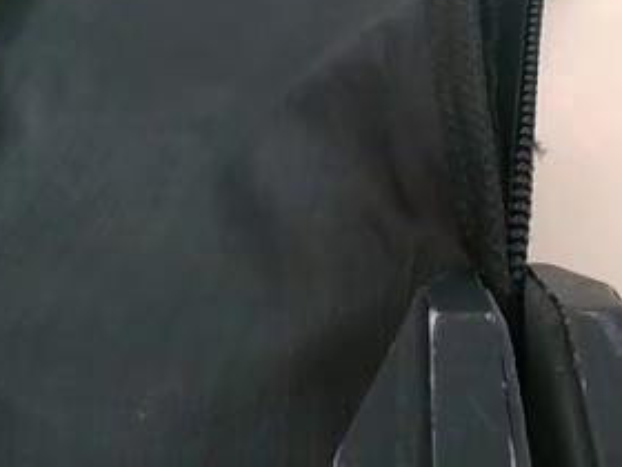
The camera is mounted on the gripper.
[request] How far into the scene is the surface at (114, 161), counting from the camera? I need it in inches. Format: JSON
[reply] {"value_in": 6.4}
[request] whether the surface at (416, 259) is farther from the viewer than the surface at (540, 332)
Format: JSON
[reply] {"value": true}
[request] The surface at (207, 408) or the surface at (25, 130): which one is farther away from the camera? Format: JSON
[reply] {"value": "surface at (25, 130)"}
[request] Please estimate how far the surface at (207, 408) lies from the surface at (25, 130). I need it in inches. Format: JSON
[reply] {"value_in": 2.9}
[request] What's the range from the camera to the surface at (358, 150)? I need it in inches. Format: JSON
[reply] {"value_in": 5.2}
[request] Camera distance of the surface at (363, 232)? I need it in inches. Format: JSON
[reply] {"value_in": 4.9}
